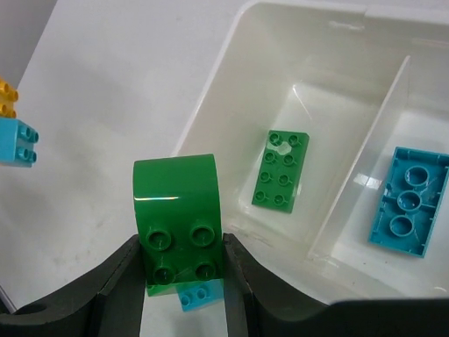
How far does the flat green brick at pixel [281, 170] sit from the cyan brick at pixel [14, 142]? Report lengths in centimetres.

Roughly 19.9 centimetres in a straight line.

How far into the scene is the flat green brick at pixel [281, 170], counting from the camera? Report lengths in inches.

It's roughly 10.7 inches from the lens.

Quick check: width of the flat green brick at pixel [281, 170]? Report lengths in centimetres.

3.2 centimetres

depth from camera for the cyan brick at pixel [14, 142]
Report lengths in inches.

Roughly 9.7 inches from the viewpoint.

